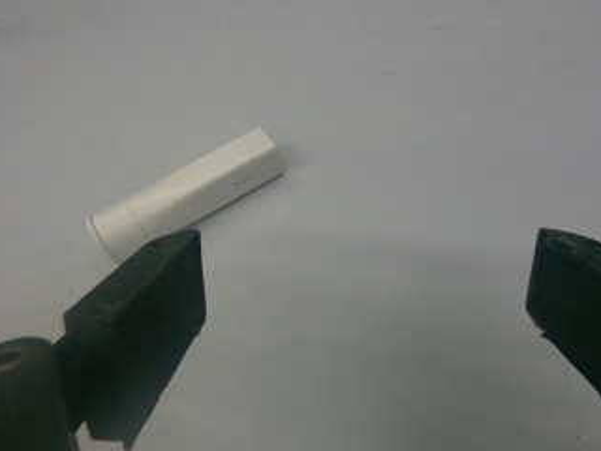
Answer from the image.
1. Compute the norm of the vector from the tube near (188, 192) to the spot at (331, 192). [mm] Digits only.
65
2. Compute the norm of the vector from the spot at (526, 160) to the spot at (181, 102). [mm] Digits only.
197
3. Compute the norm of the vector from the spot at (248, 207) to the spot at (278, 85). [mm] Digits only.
89
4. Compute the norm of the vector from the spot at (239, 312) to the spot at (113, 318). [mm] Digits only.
107
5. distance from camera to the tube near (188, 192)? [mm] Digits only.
184
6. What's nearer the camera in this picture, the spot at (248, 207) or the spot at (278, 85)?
spot at (248, 207)
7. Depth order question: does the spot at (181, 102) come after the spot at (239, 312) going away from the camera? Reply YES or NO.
YES
